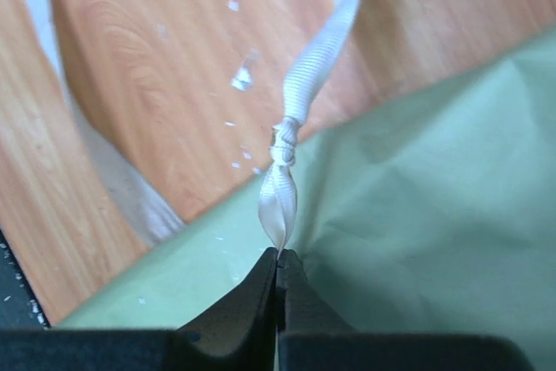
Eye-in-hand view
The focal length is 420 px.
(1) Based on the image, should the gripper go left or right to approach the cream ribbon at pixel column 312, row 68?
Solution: right
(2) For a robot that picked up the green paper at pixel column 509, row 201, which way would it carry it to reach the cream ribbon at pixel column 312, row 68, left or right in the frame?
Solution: left
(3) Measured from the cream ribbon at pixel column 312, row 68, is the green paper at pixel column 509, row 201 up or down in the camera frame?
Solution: down
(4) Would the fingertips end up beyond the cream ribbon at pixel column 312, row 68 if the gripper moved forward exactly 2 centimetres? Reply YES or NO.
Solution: NO
